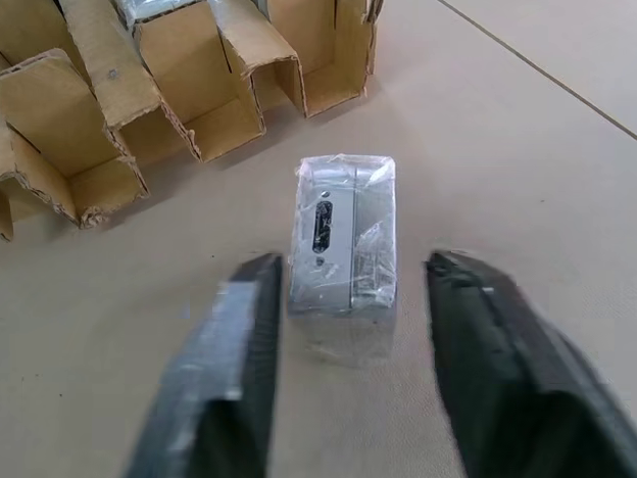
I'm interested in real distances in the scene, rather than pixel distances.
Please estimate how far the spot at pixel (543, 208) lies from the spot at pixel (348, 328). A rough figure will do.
About 82 millimeters.
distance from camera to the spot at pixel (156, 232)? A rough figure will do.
About 142 millimeters.
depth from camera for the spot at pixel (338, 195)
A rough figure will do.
About 100 millimeters.
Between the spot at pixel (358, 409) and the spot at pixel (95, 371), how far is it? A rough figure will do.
About 78 millimeters.
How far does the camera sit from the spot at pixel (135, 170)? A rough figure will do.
About 138 millimeters.
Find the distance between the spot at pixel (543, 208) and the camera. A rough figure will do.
About 131 millimeters.
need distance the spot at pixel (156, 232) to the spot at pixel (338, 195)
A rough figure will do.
About 75 millimeters.
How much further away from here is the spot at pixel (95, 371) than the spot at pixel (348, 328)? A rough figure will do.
About 25 millimeters.
